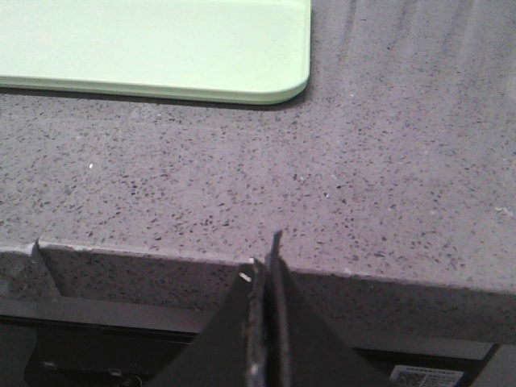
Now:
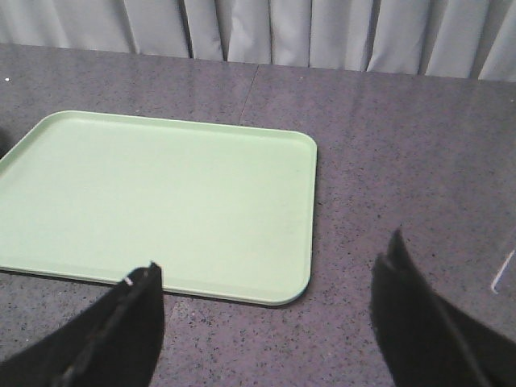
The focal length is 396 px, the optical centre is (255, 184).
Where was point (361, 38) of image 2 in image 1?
out of view
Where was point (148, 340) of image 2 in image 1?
on the gripper
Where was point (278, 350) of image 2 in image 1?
[270, 140]
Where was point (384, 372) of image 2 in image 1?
[412, 154]
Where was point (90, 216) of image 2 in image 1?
[34, 45]
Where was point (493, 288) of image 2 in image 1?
out of view
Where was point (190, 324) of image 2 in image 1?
[154, 122]
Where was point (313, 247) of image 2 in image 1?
[311, 69]
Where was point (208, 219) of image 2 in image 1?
[181, 48]
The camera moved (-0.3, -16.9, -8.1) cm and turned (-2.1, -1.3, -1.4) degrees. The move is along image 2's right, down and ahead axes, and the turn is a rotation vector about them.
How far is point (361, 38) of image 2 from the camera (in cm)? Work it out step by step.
In image 1: out of view, so can't triangulate
Depth by eye ≈ 69.6 cm
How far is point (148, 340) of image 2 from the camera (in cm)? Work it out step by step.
In image 1: it moves with the camera, so can't triangulate
Depth by eye ≈ 10.4 cm
